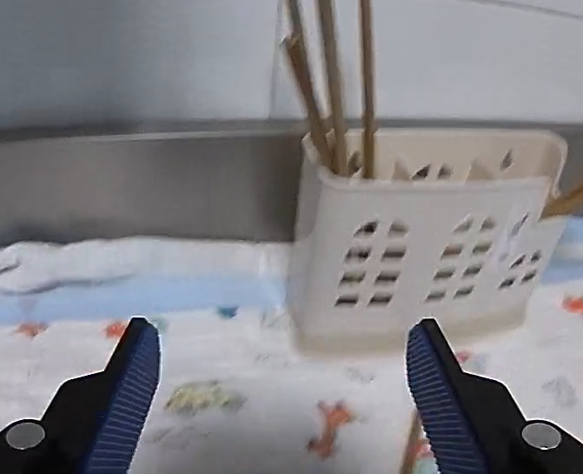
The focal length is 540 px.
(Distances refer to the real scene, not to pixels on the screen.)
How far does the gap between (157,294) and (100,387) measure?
30.9cm

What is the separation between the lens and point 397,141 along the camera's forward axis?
34.0 cm

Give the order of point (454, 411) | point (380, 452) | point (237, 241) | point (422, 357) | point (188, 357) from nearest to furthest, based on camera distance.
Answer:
point (454, 411) < point (422, 357) < point (380, 452) < point (188, 357) < point (237, 241)

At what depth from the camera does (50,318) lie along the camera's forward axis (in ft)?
1.190

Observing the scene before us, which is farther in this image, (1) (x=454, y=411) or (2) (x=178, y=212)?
(2) (x=178, y=212)

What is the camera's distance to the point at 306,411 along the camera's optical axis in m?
0.326

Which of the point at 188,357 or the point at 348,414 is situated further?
the point at 188,357

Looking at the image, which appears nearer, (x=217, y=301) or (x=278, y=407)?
(x=278, y=407)

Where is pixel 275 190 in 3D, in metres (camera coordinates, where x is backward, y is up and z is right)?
(-0.415, 0.036, -0.012)

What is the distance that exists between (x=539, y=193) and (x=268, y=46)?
0.219 metres

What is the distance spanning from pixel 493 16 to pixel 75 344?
418 millimetres

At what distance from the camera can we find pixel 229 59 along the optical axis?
378 mm

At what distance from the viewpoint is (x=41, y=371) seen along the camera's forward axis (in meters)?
0.322

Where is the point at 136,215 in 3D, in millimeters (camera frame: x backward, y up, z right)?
(-401, 16, -119)

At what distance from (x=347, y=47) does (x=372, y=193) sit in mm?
162

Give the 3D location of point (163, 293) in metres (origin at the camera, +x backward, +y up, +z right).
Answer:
(-0.396, -0.043, -0.096)

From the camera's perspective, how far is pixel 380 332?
35.9 centimetres

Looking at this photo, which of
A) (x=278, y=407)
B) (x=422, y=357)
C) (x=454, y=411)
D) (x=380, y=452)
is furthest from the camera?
(x=278, y=407)

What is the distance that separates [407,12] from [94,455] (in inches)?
15.48

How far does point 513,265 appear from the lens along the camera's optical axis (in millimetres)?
353

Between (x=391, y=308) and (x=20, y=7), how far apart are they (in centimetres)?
33.0

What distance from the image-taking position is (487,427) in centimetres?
8.3

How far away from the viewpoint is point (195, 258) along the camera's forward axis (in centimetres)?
41.3
